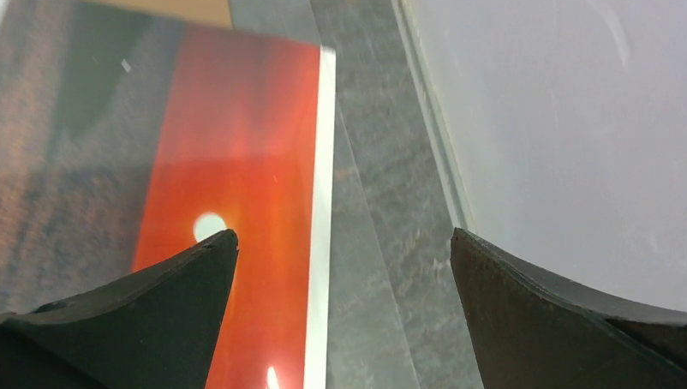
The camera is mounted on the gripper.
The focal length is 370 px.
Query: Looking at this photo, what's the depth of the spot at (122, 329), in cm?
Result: 7.4 centimeters
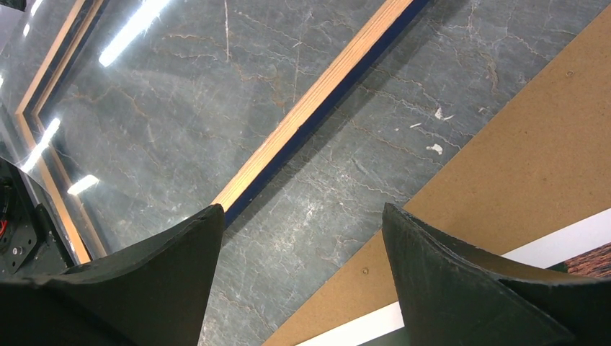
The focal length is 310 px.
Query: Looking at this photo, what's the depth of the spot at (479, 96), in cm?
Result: 21.0 centimeters
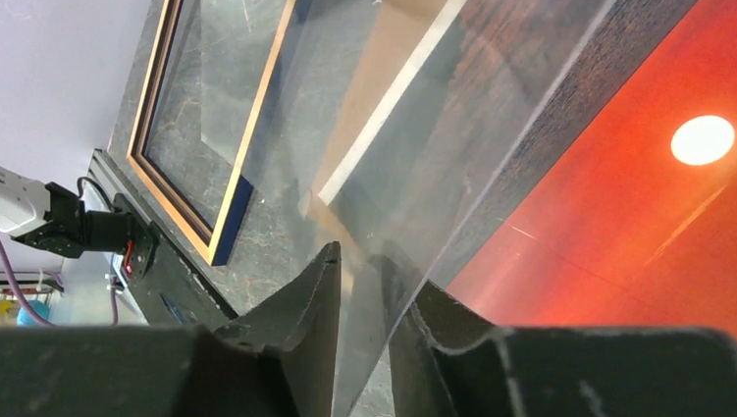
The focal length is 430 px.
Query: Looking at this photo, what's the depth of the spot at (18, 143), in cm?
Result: 78.4 centimeters
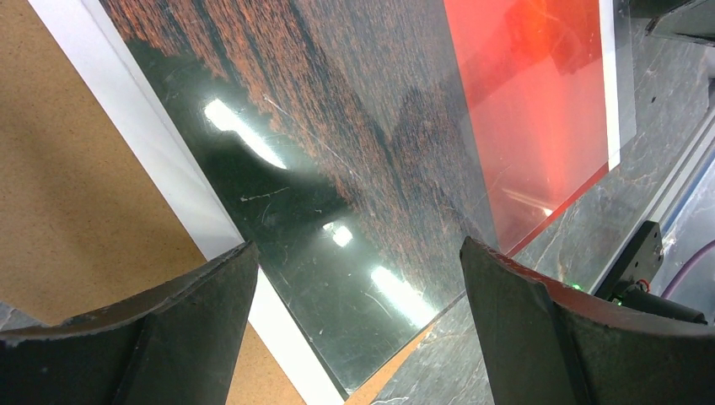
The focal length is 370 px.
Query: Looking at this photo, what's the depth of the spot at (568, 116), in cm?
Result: 24.9 centimeters
